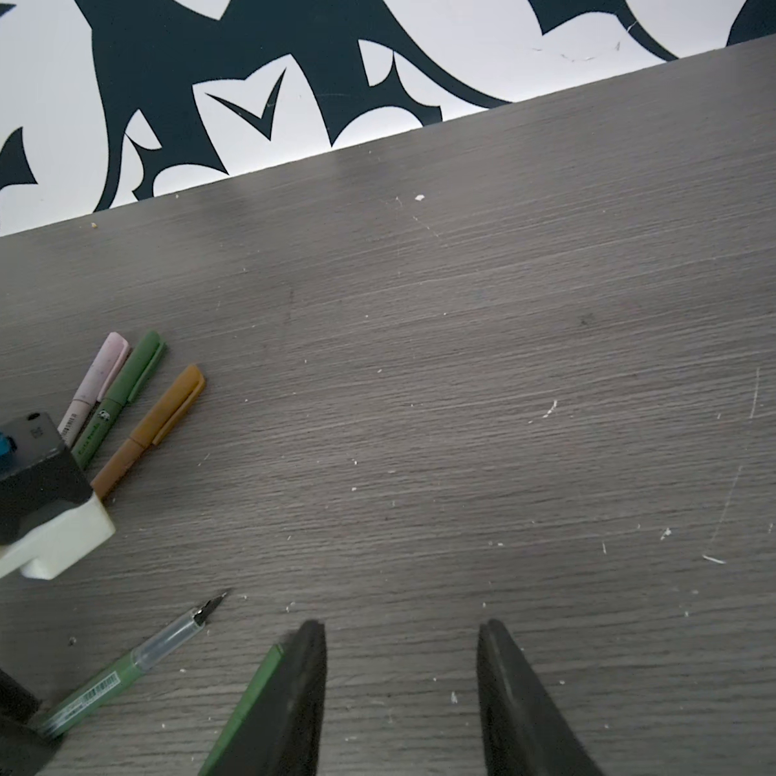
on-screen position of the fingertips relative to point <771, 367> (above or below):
Below.
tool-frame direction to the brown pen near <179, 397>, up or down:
Down.
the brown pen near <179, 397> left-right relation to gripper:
Left.
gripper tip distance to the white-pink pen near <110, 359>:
32.3 centimeters.
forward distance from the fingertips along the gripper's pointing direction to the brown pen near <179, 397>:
19.2 centimeters.
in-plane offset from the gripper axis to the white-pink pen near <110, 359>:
21.4 centimeters left, then 3.7 centimeters down.
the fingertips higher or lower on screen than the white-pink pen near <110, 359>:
Lower.
